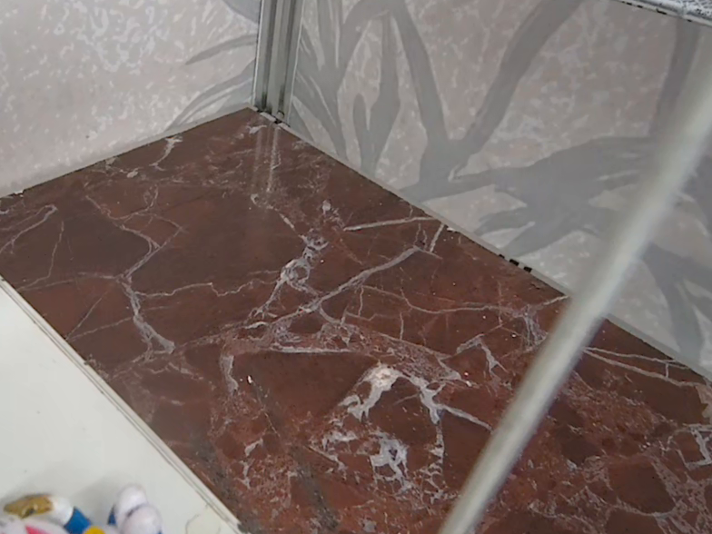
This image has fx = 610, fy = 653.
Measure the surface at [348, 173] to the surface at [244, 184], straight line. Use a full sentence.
The surface at [348, 173] and the surface at [244, 184] are 10.1 cm apart.
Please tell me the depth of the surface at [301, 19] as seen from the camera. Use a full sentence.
The camera is separated from the surface at [301, 19] by 68.4 cm.
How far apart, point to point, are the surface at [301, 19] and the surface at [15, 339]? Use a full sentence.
The distance of the surface at [301, 19] from the surface at [15, 339] is about 58.5 cm.
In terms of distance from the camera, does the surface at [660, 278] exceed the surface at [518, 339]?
Yes.
